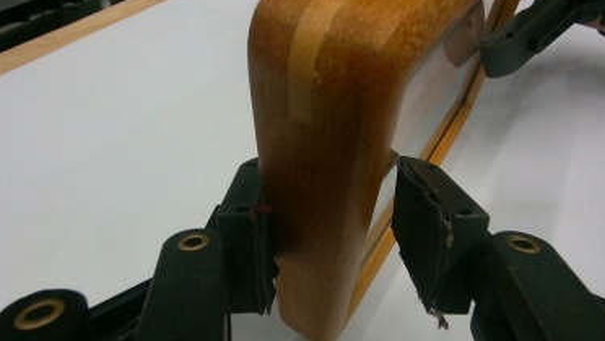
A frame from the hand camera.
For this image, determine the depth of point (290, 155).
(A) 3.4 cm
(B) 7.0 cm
(B)
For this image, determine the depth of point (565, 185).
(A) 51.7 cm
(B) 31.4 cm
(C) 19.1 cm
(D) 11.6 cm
(C)
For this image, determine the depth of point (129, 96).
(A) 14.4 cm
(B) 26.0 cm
(B)
